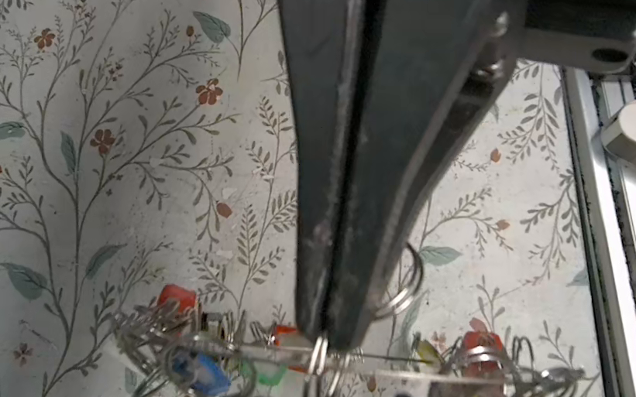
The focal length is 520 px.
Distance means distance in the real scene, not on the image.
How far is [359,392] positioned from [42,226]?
21.5 centimetres

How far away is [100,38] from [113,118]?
0.062m

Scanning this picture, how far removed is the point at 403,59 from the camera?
0.277ft

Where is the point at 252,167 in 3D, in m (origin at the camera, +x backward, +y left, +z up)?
(-0.344, 0.043, 0.021)

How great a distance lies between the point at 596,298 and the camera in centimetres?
33.7

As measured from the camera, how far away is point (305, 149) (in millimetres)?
94

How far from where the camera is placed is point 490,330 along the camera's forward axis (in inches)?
12.57

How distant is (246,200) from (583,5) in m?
0.252

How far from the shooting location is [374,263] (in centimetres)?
9.4

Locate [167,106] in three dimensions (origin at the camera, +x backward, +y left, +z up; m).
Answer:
(-0.354, 0.103, 0.061)

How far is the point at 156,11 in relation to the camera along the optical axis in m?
0.374

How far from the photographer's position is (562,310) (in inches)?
12.63

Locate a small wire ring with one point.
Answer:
[318, 393]

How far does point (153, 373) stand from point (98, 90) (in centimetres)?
17.8

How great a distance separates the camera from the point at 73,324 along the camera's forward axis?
31.9 centimetres

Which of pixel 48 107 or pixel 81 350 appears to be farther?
pixel 48 107

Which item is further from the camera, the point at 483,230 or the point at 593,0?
the point at 483,230
